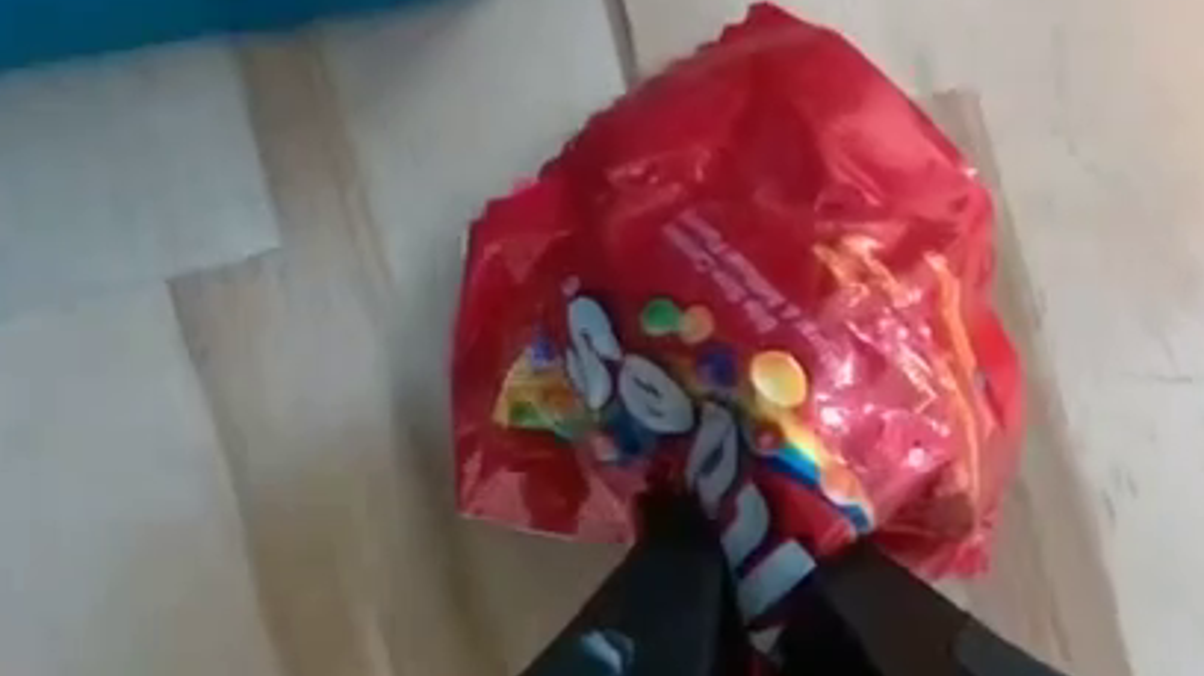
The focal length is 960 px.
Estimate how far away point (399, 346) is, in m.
0.12
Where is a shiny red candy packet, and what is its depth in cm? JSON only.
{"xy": [733, 302], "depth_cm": 9.3}
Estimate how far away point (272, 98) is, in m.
0.11
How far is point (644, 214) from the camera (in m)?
0.10
